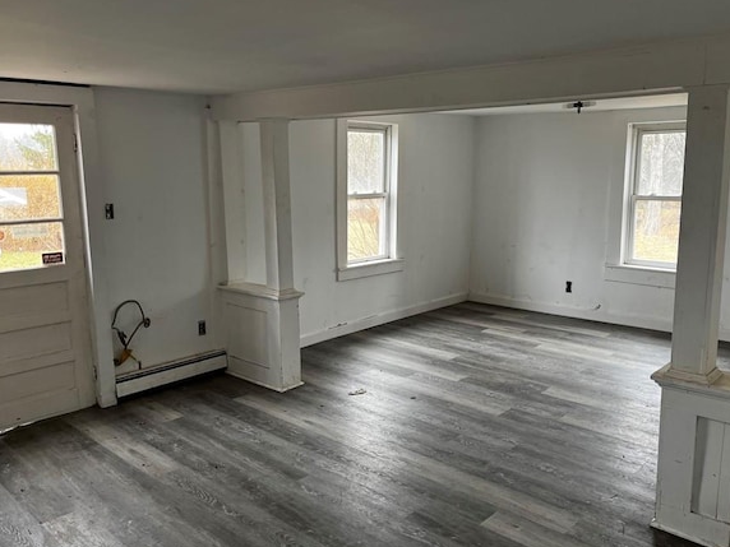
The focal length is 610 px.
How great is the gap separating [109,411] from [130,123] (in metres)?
2.02

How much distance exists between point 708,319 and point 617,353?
9.67 ft

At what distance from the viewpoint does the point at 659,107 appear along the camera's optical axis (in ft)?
19.5

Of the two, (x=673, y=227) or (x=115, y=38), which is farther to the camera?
(x=673, y=227)

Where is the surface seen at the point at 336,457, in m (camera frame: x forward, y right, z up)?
(3.56, -0.17, -1.07)

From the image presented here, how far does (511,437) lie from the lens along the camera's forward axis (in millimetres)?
3803

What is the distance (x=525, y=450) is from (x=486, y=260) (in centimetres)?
406

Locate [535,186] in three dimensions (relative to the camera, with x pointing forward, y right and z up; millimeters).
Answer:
(6936, 1949, 993)

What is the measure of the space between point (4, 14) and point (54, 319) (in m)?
2.54

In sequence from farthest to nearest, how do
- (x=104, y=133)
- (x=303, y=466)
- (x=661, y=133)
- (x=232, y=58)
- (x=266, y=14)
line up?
1. (x=661, y=133)
2. (x=104, y=133)
3. (x=303, y=466)
4. (x=232, y=58)
5. (x=266, y=14)

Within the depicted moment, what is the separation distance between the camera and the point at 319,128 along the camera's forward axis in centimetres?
550

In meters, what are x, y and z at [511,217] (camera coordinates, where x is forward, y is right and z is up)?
(7.20, 1.73, 0.67)

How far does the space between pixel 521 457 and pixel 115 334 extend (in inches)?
115

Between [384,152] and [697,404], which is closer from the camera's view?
[697,404]

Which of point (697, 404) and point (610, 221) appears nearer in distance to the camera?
point (697, 404)

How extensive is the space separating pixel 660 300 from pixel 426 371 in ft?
9.23

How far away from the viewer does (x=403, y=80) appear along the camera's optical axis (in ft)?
11.4

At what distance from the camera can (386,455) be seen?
3578 millimetres

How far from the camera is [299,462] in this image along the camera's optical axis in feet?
11.5

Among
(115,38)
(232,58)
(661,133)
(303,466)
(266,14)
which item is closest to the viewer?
(266,14)

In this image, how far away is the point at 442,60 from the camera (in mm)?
2971

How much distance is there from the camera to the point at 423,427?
3.96 m

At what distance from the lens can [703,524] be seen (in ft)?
9.01
